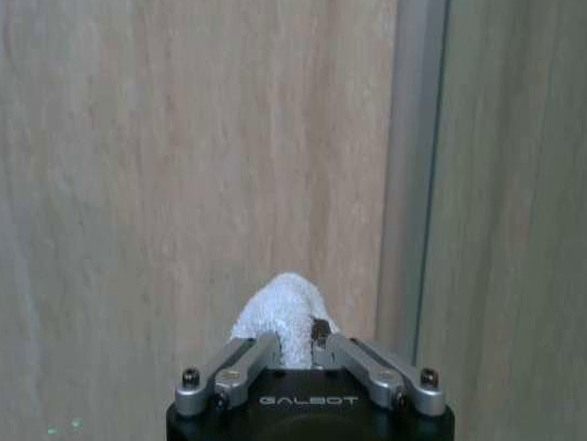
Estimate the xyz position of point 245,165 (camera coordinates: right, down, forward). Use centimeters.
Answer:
(-4.8, -4.1, 34.8)

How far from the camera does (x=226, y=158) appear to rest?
340 mm

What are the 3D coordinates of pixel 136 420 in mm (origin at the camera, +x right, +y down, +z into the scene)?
(-161, 153, 357)

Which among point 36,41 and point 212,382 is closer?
point 212,382

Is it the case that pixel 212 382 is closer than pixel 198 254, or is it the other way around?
pixel 212 382

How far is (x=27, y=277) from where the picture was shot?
29.9 centimetres

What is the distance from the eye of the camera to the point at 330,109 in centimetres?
36.9

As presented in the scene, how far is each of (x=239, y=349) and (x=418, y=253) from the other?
0.935ft

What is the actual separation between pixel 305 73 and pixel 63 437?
1.167 feet

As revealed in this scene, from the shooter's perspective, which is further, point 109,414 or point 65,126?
point 109,414

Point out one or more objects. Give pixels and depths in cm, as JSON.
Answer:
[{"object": "towel", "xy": [281, 311], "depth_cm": 19.4}]

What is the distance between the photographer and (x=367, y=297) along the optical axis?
432 millimetres

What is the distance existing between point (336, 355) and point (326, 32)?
0.262m

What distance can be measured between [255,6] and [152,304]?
0.234 meters

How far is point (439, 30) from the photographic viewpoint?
1.157 ft

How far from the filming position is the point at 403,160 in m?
0.389

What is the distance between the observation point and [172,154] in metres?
0.322

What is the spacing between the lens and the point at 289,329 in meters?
0.188
